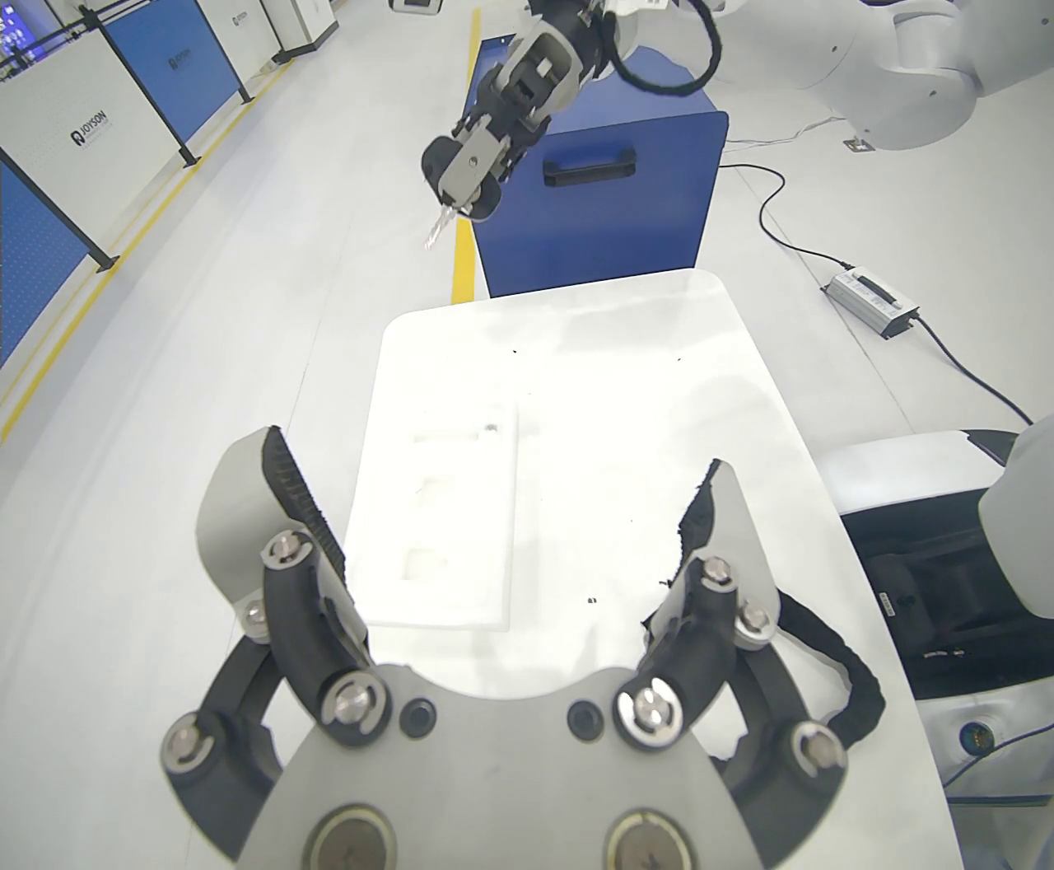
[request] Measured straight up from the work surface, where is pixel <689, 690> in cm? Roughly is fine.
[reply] 39 cm
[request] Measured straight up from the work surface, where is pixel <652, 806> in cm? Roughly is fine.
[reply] 40 cm
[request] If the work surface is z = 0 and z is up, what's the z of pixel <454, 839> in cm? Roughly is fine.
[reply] 41 cm
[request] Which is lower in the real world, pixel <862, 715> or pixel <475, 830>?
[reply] pixel <862, 715>
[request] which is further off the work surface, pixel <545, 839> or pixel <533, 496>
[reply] pixel <545, 839>
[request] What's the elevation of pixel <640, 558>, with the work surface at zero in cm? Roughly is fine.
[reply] 0 cm
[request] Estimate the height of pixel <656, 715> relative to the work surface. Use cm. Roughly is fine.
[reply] 40 cm
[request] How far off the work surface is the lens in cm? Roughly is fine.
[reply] 47 cm
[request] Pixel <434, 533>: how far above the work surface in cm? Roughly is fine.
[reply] 3 cm
